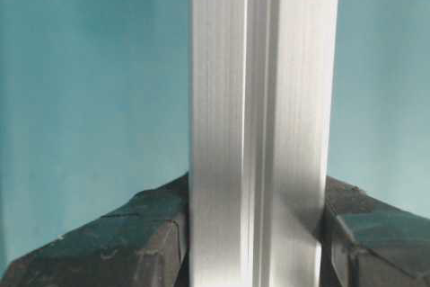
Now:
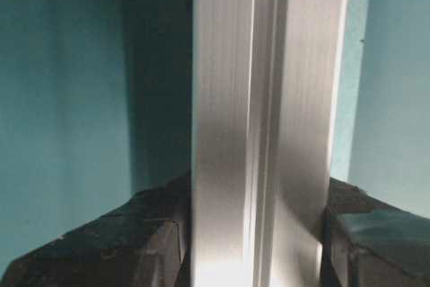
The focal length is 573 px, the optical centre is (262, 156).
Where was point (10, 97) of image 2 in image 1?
[135, 41]
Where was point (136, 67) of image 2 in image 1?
hidden
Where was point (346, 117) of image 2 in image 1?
hidden
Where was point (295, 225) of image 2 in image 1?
moved
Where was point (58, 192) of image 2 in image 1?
[156, 94]
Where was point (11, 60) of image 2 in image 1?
[138, 21]
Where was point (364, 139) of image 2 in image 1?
hidden
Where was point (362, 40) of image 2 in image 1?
hidden
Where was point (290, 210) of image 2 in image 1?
moved
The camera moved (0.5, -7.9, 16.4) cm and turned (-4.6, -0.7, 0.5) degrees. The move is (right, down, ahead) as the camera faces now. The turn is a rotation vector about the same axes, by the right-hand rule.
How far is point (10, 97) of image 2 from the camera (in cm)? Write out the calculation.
Same point in image 1: (135, 41)
Lens distortion: small
With the camera's turn undone = (135, 41) rotated by (4.6, 0.7, -0.5) degrees = (139, -6)
Shift in x = 139 - 10 = 129 px
Pixels from centre = 139 - 262 = -123 px
Depth = (focal length * move right - pixels from centre * move ahead) / shift = (573 * 0.5 - (-123) * 16.4) / 129 = (286.5 - (-2017.2)) / 129 = 2303.7 / 129 = 17.9 cm
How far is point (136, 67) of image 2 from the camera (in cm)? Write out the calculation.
Same point in image 1: hidden, so can't triangulate
Depth by eye ~ 17.6 cm
